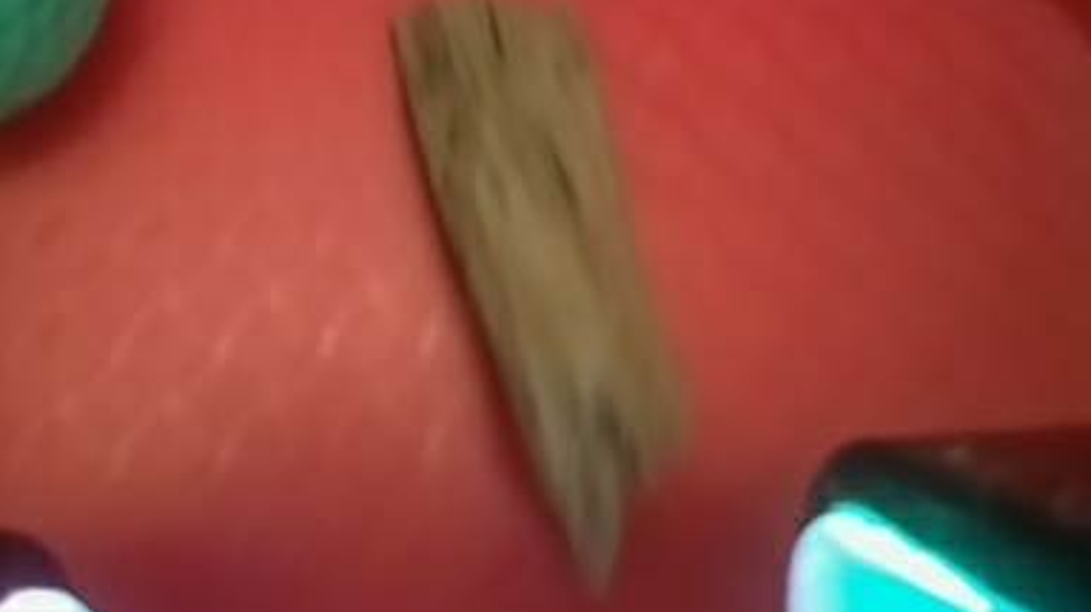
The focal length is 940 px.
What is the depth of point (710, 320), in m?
0.120
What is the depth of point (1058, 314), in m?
0.126
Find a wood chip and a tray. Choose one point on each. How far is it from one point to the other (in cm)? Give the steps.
Wood chip: at (508, 115), depth ~ 11.7 cm
Tray: at (975, 143), depth ~ 12.9 cm
Difference across the image ~ 6.6 cm
Depth difference = 12.9 - 11.7 = 1.2 cm
Distance = sqrt(difference across the image**2 + depth difference**2) = sqrt(6.6**2 + 1.2**2) = 6.7 cm
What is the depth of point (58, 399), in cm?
10.9
